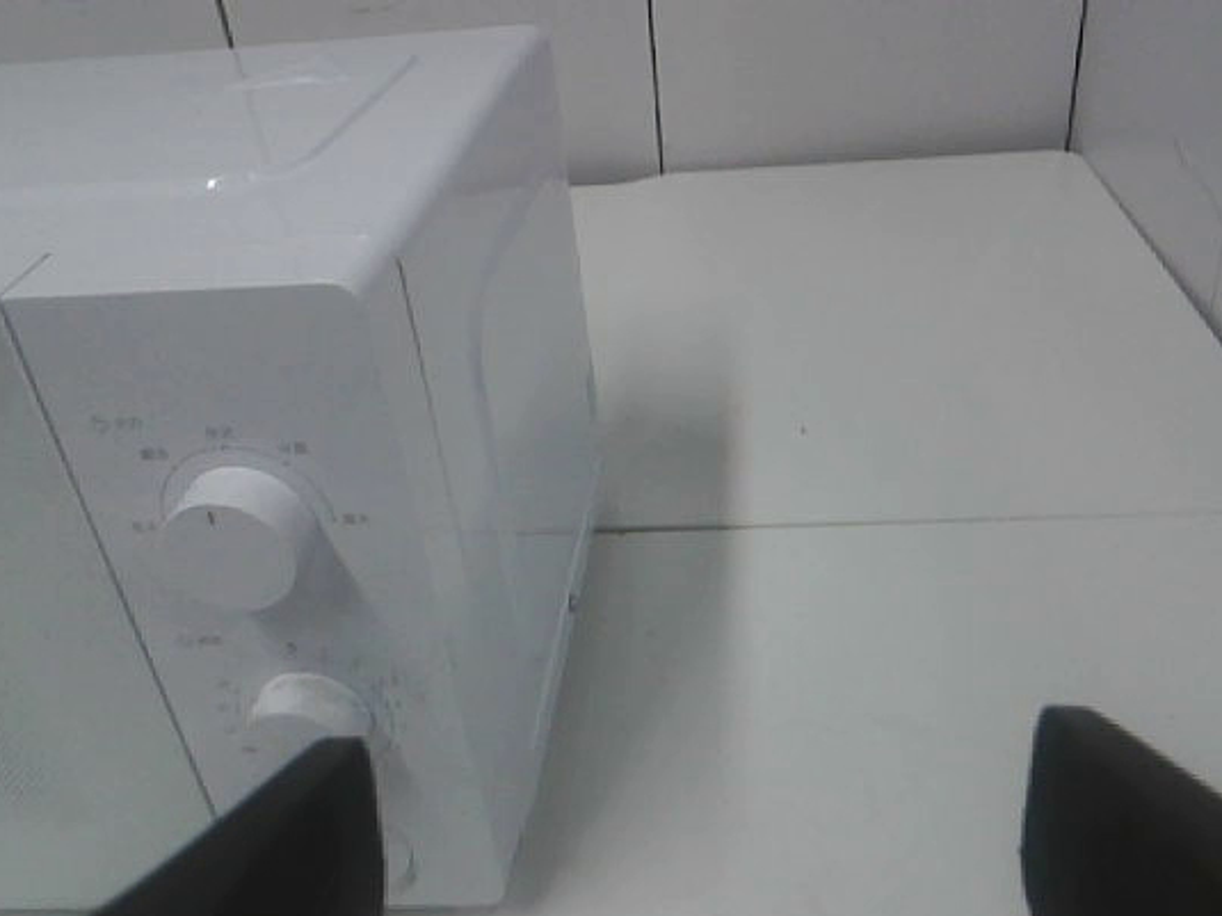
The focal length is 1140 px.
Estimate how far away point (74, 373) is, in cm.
28.3
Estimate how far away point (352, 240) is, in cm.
28.6
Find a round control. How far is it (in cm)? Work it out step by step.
Pixel: (236, 537)
Opposite edges: (177, 508), (298, 568)
Size in the image = √((298 - 177)² + (568 - 508)²) = 135 px
True size ≈ 3.3 cm
Depth = focal length · true size / size in the image = 1140 · 3.3 / 135 = 27.9 cm
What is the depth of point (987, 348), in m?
0.710
